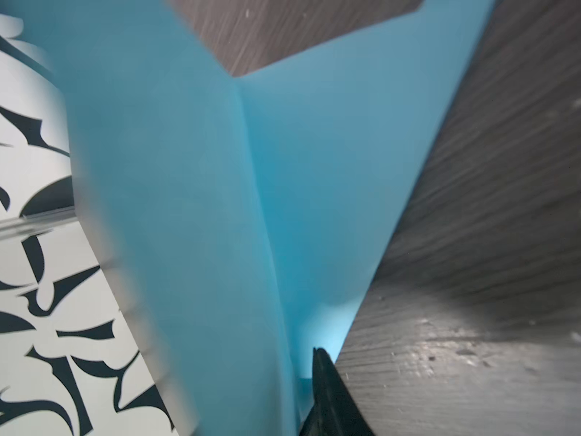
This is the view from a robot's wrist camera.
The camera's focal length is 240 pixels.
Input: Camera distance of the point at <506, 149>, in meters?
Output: around 0.069 m
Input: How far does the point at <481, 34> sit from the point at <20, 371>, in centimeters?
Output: around 84.2 cm
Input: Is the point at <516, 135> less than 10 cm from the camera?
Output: yes
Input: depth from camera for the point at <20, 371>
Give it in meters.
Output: around 0.500 m
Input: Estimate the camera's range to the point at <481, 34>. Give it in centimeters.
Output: around 6.5 cm
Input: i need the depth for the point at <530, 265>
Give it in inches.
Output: around 2.8 in
